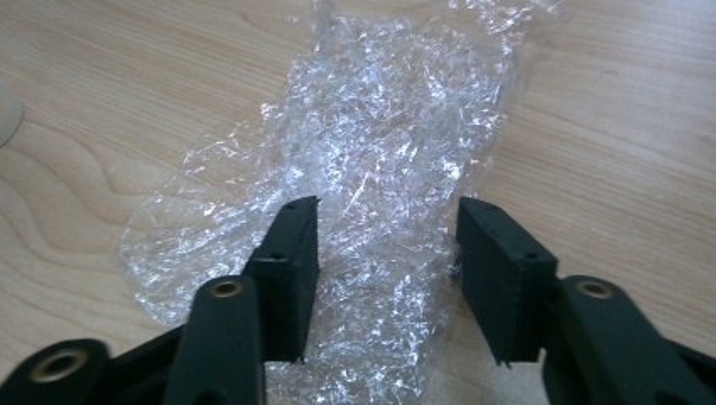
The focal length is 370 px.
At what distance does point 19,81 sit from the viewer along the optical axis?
16.7 cm

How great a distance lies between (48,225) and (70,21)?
0.128 metres

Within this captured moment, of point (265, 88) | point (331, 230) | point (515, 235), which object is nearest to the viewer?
point (515, 235)

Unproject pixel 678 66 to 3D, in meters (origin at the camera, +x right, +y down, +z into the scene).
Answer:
(0.145, -0.062, 0.164)

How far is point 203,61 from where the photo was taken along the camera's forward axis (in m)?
0.171

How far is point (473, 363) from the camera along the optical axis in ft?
0.334

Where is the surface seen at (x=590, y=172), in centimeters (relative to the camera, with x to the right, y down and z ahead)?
(8.6, -1.1, 13.3)

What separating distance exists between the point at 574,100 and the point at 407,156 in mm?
90

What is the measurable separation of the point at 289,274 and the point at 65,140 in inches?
5.37

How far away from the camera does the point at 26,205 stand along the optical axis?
131 millimetres

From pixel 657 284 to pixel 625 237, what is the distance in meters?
0.016

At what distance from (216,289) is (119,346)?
0.064m

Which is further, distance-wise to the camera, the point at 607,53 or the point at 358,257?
the point at 607,53

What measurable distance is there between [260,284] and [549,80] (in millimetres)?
153

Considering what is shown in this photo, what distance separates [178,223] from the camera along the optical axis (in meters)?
0.125

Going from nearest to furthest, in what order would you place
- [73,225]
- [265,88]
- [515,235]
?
[515,235], [73,225], [265,88]

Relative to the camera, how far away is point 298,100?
0.489 feet

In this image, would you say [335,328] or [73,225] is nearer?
[335,328]

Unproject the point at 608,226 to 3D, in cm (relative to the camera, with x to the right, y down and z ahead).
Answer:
(8.5, 0.8, 12.2)

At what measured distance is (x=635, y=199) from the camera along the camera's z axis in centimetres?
12.7

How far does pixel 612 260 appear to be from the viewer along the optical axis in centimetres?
11.6

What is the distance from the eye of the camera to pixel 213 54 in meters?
0.174

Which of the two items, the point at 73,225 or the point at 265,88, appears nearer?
the point at 73,225
